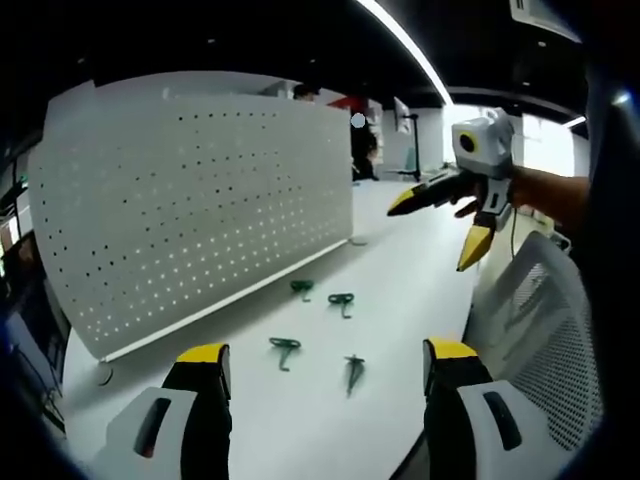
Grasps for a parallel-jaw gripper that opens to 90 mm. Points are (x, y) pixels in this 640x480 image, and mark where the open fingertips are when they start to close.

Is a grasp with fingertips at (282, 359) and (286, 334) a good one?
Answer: Yes

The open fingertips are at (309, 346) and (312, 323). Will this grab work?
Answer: No

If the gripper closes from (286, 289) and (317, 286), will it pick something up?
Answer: Yes

